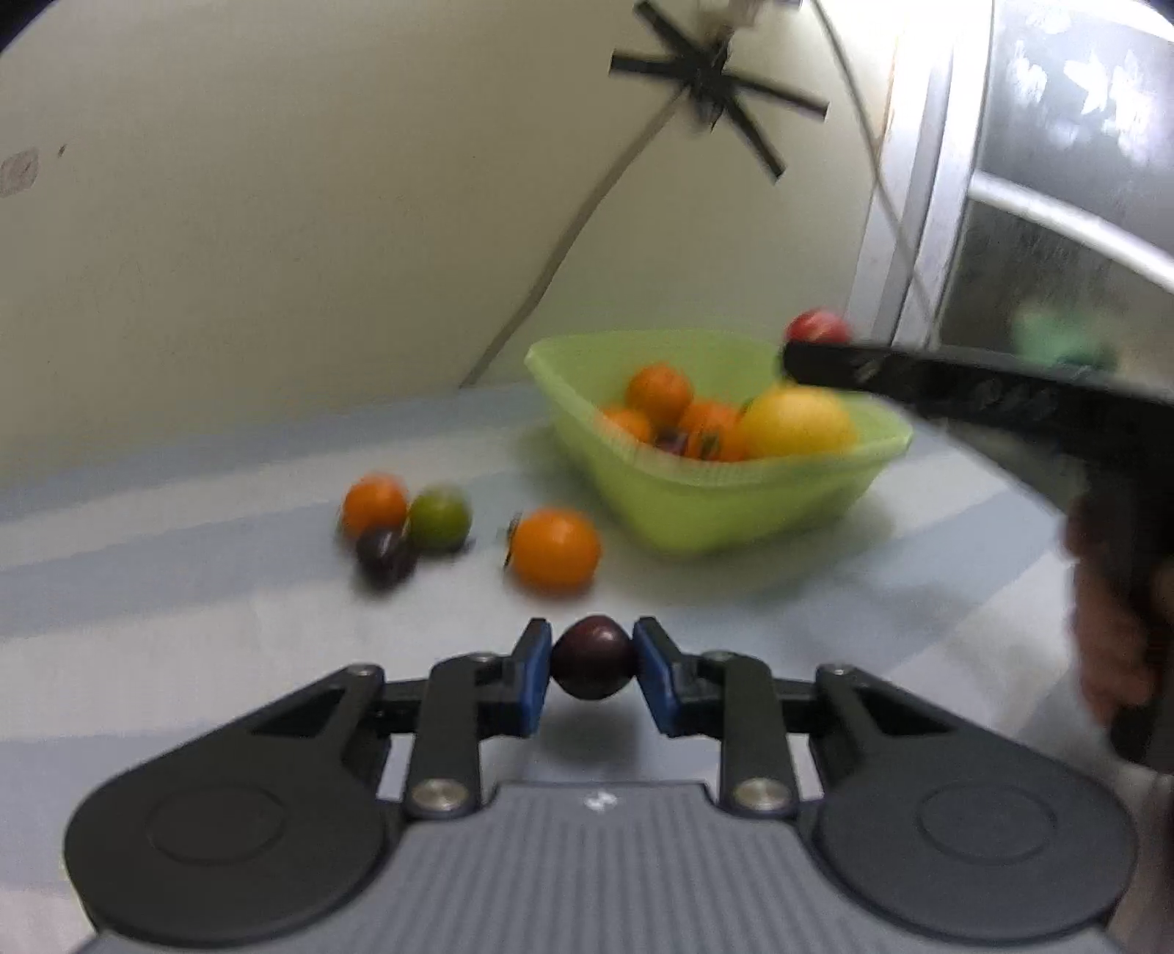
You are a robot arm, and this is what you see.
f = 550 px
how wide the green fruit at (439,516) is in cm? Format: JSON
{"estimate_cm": 2.8}

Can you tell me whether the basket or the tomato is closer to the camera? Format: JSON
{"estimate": "tomato"}

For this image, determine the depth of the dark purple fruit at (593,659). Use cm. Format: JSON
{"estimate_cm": 13.3}

